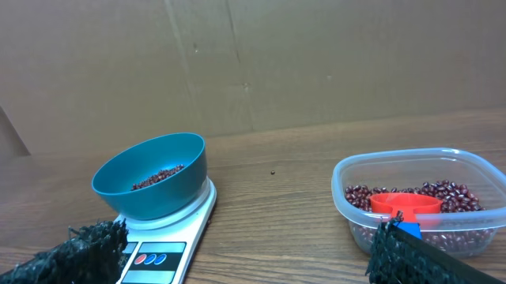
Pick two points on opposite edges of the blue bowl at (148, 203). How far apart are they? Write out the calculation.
Actual span ≈ 13.8 cm
Edges: (107, 202), (205, 153)
Apparent span = √((205 - 107)² + (202 - 153)²) = 110 px
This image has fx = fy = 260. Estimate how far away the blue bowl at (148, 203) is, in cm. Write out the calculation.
Depth = focal length × actual span / apparent span = 260 × 13.8 / 110 = 32.6 cm
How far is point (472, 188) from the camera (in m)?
0.281
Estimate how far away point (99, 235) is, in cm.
8.0
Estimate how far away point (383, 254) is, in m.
0.088
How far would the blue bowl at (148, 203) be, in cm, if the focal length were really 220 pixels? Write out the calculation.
Depth = focal length × actual span / apparent span = 220 × 13.8 / 110 = 27.6 cm
